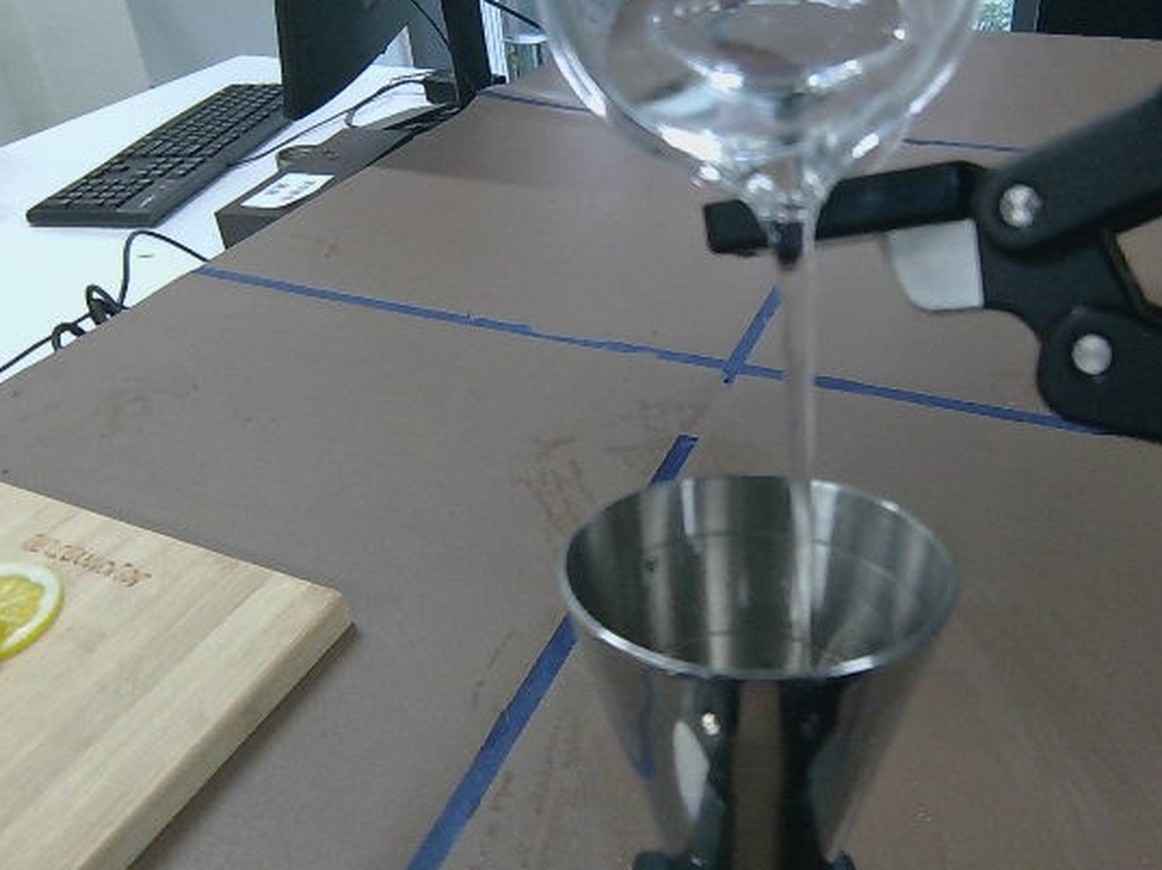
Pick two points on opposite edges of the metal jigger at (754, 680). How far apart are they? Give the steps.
Real span ≈ 3.5 cm
Opposite edges: (598, 680), (914, 680)
Span in pixels = 914 − 598 = 316 px
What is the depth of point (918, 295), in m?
0.138
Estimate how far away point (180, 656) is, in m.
0.380
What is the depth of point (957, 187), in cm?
13.4
